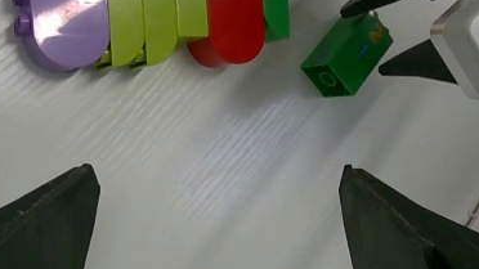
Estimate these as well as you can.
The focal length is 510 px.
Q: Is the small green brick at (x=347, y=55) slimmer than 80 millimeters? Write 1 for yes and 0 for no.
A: 1
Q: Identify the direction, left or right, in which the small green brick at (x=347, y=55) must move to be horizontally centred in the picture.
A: Left.
